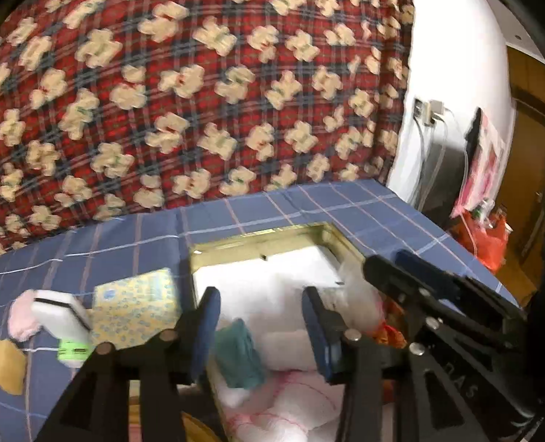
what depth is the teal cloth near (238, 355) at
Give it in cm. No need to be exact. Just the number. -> 17
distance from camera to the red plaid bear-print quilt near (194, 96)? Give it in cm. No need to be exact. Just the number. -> 32
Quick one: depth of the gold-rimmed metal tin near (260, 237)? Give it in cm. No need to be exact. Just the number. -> 28
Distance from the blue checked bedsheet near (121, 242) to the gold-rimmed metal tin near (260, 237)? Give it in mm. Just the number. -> 241
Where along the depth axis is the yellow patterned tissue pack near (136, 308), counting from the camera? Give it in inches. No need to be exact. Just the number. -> 6
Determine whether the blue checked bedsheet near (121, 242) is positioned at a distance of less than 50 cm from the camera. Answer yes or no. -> yes
